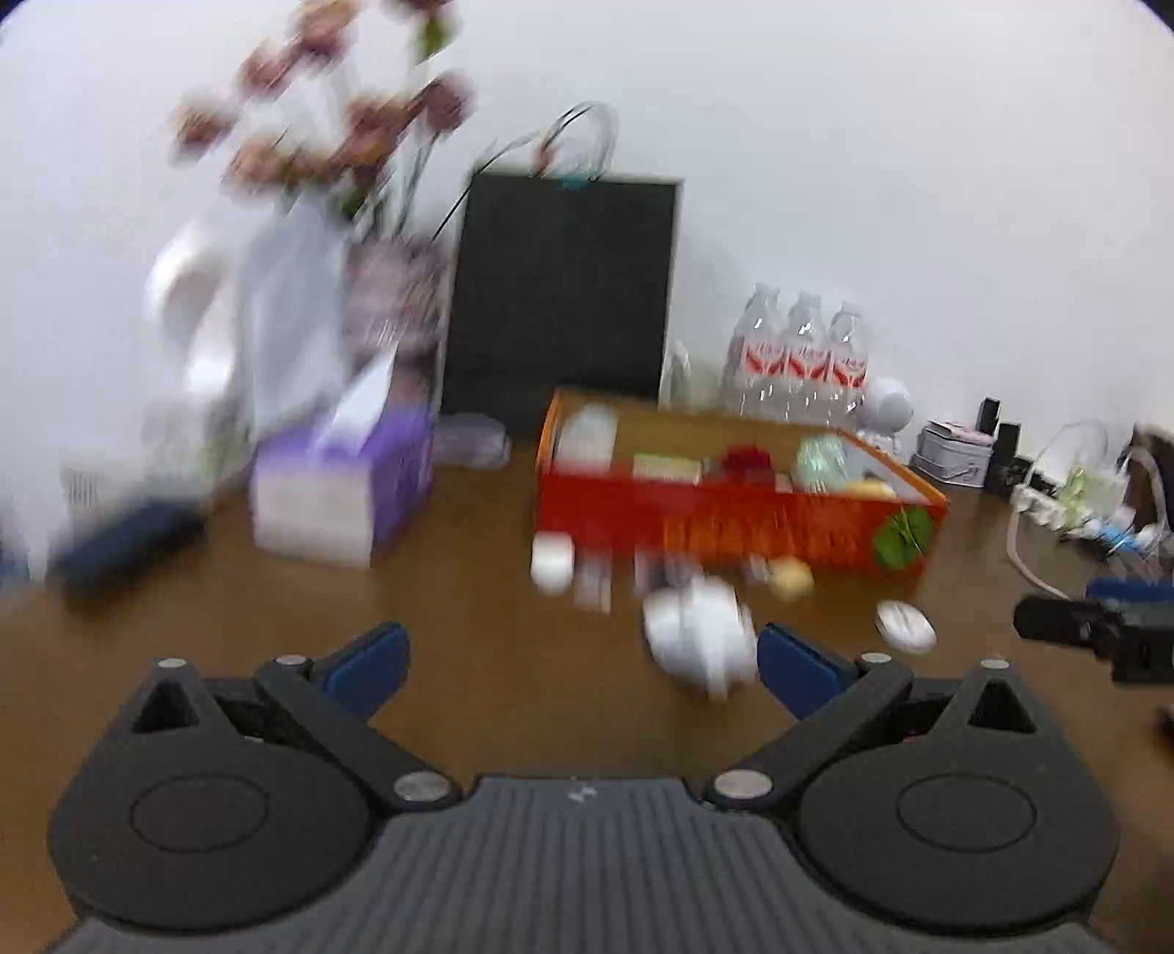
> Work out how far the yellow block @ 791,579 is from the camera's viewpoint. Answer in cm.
Somewhere near 36.4 cm.
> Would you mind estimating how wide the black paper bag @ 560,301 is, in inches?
About 9.7 in across.
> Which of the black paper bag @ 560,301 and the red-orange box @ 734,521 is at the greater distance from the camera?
It would be the black paper bag.
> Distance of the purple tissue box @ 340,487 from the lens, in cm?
Depth: 33.5 cm.
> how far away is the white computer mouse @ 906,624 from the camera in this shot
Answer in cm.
Approximately 31.7 cm.
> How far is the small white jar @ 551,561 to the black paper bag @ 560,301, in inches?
Roughly 13.9 in.
